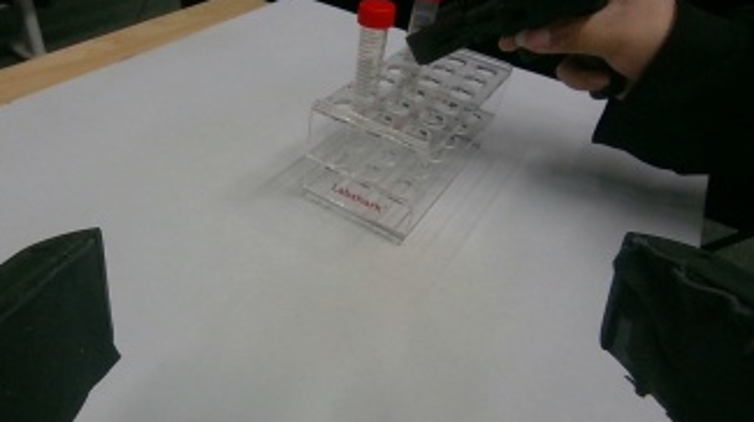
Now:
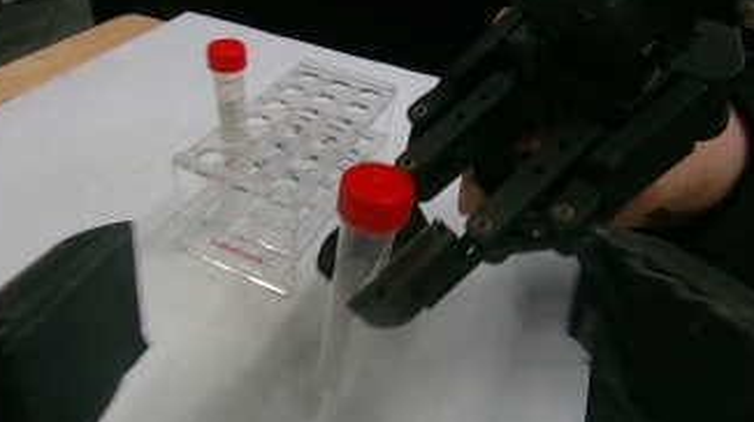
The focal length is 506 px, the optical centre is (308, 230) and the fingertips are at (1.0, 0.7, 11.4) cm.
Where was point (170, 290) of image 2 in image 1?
[286, 231]
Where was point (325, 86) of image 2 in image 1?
[444, 61]
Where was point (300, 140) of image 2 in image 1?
[425, 102]
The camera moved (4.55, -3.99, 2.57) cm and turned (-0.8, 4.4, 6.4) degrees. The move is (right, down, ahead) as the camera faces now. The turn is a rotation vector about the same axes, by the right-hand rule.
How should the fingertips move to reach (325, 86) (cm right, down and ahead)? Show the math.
In image 1: (444, 61)
Lens distortion: small
Corrected for the turn = (444, 61) rotated by (0.8, -4.4, -6.4) degrees = (384, 44)
Disparity in x = 384 - 325 = 59 px
Pixels from centre = 384 - 308 = 76 px
Depth = (focal length * move right - pixels from centre * move ahead) / disparity = (506 * 4.55 - 76 * 2.57) / 59 = (2302.3 - 195.32) / 59 = 2106.98 / 59 = 35.7 cm
Right of the camera = (x - centre x) * depth / focal length = (325 - 308) * 35.7 / 506 = 1.2 cm
Down from the camera = (y - centre y) * depth / focal length = (86 - 230) * 35.7 / 506 = -10.2 cm
Offset = (right, down, depth) - fingertips = (1.2, -10.2, 35.7) - (1.0, 0.7, 11.4) = (0.2, -10.9, 24.3) cm
Between the fingers? no
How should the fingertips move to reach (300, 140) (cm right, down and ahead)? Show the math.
In image 1: (425, 102)
Lens distortion: small
Corrected for the turn = (425, 102) rotated by (0.8, -4.4, -6.4) degrees = (370, 86)
Disparity in x = 370 - 300 = 70 px
Pixels from centre = 370 - 308 = 62 px
Depth = (focal length * move right - pixels from centre * move ahead) / disparity = (506 * 4.55 - 62 * 2.57) / 70 = (2302.3 - 159.34) / 70 = 2142.96 / 70 = 30.6 cm
Right of the camera = (x - centre x) * depth / focal length = (300 - 308) * 30.6 / 506 = -0.5 cm
Down from the camera = (y - centre y) * depth / focal length = (140 - 230) * 30.6 / 506 = -5.4 cm
Offset = (right, down, depth) - fingertips = (-0.5, -5.4, 30.6) - (1.0, 0.7, 11.4) = (-1.5, -6.1, 19.2) cm
Between the fingers? no
